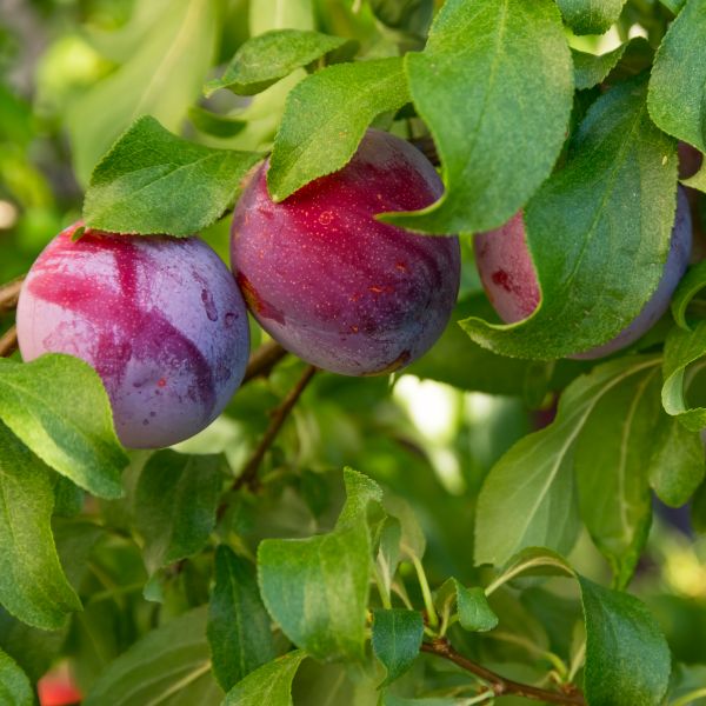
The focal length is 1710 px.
Does the plum seen at (348, 261) measure less than 7.8 centimetres from side to side?
Yes
Work out whether the twig seen at (273, 431) or the dark green leaf seen at (597, 233) is the more distant one.
The twig
